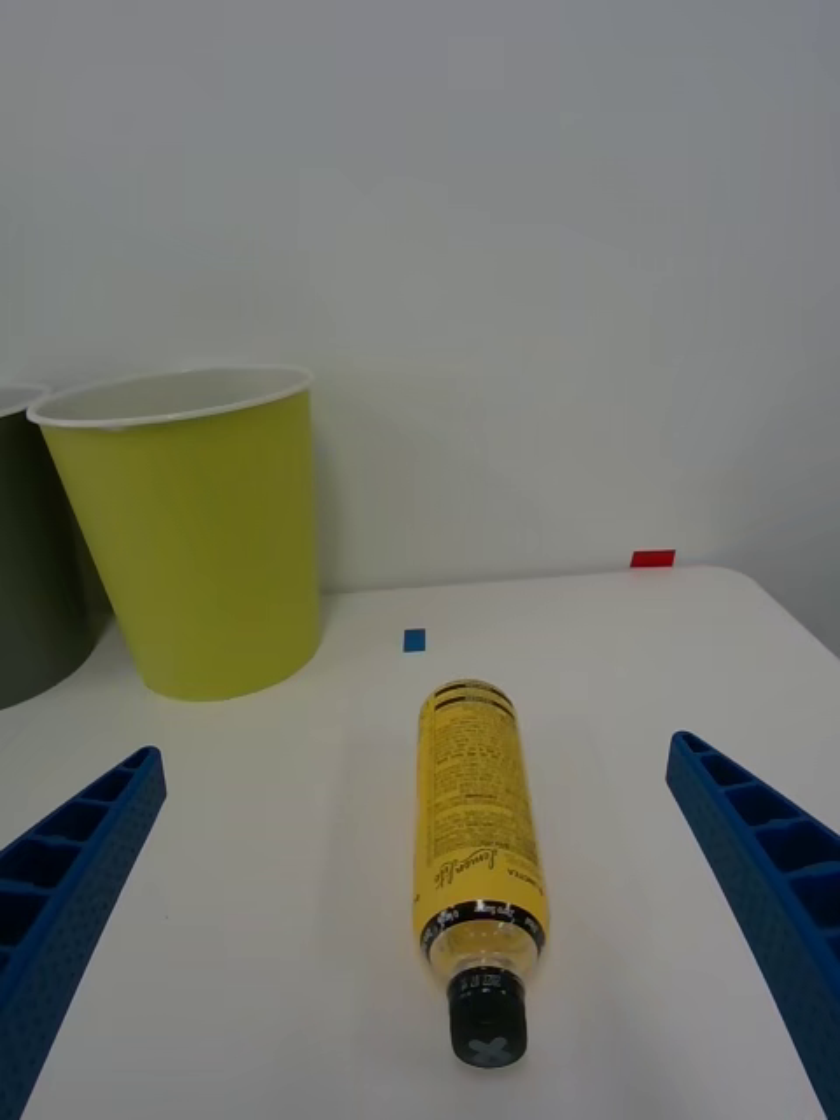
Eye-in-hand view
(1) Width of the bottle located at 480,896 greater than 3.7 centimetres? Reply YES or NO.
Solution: YES
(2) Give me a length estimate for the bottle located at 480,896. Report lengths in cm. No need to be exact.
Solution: 20 centimetres
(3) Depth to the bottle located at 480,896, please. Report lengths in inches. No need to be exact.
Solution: 12 inches
